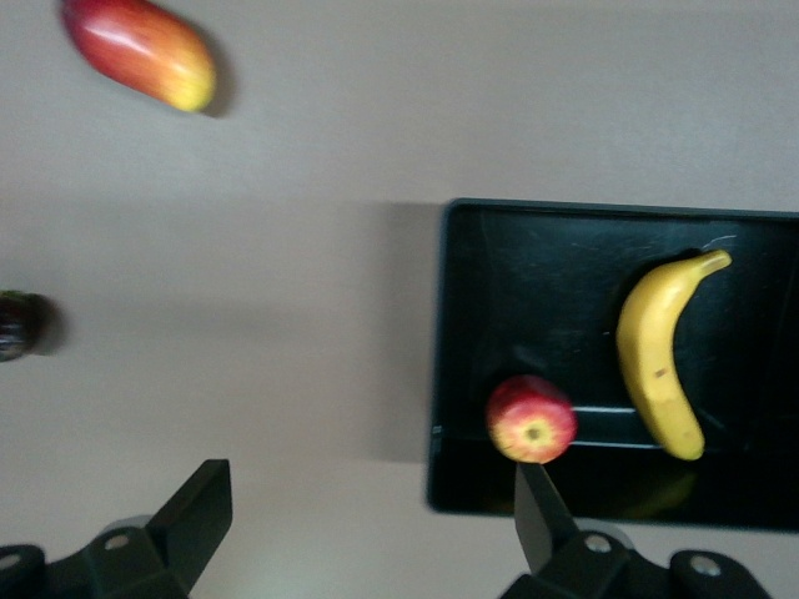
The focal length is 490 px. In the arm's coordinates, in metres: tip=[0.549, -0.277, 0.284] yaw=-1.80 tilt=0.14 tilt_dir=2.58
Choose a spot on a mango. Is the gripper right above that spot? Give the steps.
Mango: at (141, 53)
Spot straight below the gripper: (406, 304)
Gap right in the picture ≈ -0.185 m
Gap up in the picture ≈ 0.202 m
Picture right, in the arm's axes = (cos(yaw), sin(yaw)) = (cos(-1.80), sin(-1.80)) = (-0.227, -0.974)
Picture up, in the arm's axes = (-sin(yaw), cos(yaw)) = (0.974, -0.227)
Move = gap right * picture right + gap up * picture up = -0.185 * (-0.227, -0.974) + 0.202 * (0.974, -0.227) = (0.239, 0.134) m
Target = tip + move = (0.549, -0.277) + (0.239, 0.134) = (0.788, -0.143) m
Distance to move = sqrt(0.239^2 + 0.134^2) = 0.274 m
Lined up (within 0.02 m)? 0.274 >= 0.02, so no
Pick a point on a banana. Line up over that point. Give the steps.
Banana: at (657, 351)
Spot straight below the gripper: (406, 304)
Gap right in the picture ≈ 0.208 m
Gap up in the picture ≈ -0.034 m
Picture right, in the arm's axes = (cos(yaw), sin(yaw)) = (cos(-1.80), sin(-1.80)) = (-0.227, -0.974)
Picture up, in the arm's axes = (-sin(yaw), cos(yaw)) = (0.974, -0.227)
Move = gap right * picture right + gap up * picture up = 0.208 * (-0.227, -0.974) + (-0.034) * (0.974, -0.227) = (-0.080, -0.195) m
Target = tip + move = (0.549, -0.277) + (-0.080, -0.195) = (0.469, -0.472) m
Distance to move = sqrt((-0.080)^2 + (-0.195)^2) = 0.211 m
Already lined up (within 0.02 m)? 0.211 >= 0.02, so no
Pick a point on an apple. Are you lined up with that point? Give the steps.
Apple: at (529, 419)
Spot straight below the gripper: (406, 304)
Gap right in the picture ≈ 0.101 m
Gap up in the picture ≈ -0.083 m
Picture right, in the arm's axes = (cos(yaw), sin(yaw)) = (cos(-1.80), sin(-1.80)) = (-0.227, -0.974)
Picture up, in the arm's axes = (-sin(yaw), cos(yaw)) = (0.974, -0.227)
Move = gap right * picture right + gap up * picture up = 0.101 * (-0.227, -0.974) + (-0.083) * (0.974, -0.227) = (-0.104, -0.080) m
Target = tip + move = (0.549, -0.277) + (-0.104, -0.080) = (0.445, -0.357) m
Distance to move = sqrt((-0.104)^2 + (-0.080)^2) = 0.131 m
Lined up (within 0.02 m)? 0.131 >= 0.02, so no
